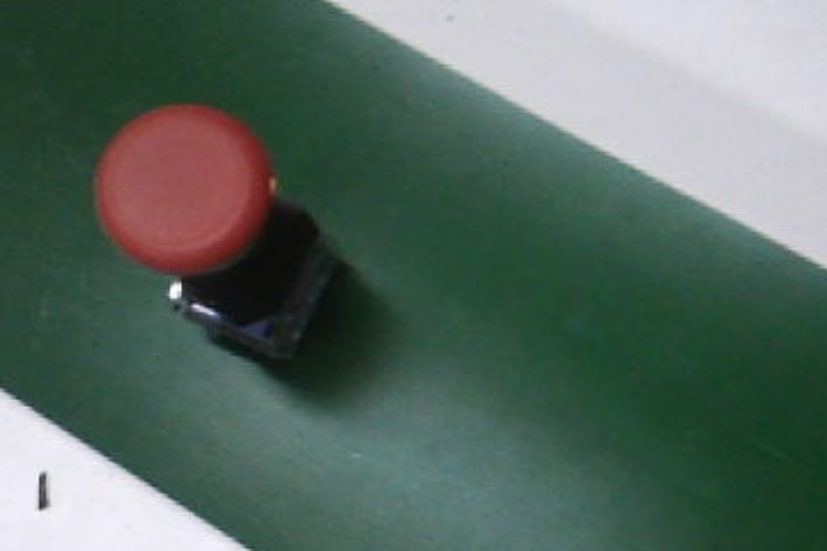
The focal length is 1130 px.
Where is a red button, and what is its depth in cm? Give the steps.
Position in the image: (187, 184)
Edges: (97, 190), (272, 190)
Size in the image = 272 − 97 = 175 px
Actual size ≈ 3.6 cm
Distance from the camera = focal length × actual size ÷ size in the image = 1130 × 3.6 ÷ 175 = 23.2 cm
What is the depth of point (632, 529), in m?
0.292
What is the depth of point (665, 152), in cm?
38.8
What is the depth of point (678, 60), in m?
0.397
